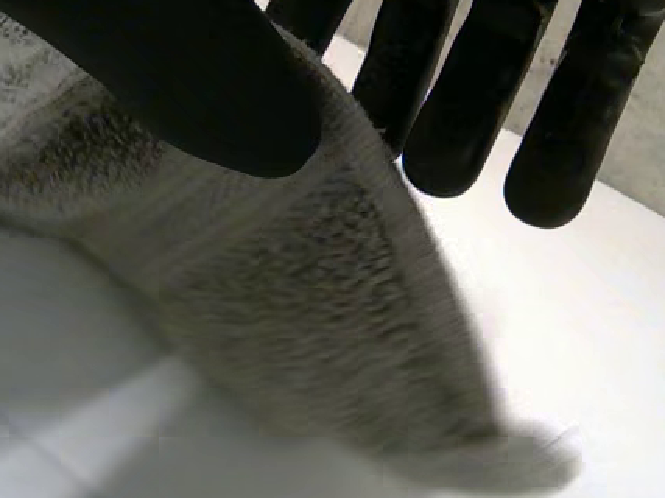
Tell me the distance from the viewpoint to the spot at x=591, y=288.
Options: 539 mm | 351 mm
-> 351 mm
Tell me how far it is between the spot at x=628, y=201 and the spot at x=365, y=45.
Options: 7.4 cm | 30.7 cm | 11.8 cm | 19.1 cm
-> 30.7 cm
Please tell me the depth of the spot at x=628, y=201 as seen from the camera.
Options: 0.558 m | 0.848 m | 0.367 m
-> 0.558 m
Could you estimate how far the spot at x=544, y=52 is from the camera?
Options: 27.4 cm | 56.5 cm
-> 56.5 cm
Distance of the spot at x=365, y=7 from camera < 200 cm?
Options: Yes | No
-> Yes
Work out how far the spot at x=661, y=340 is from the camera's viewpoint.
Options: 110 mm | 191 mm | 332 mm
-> 332 mm
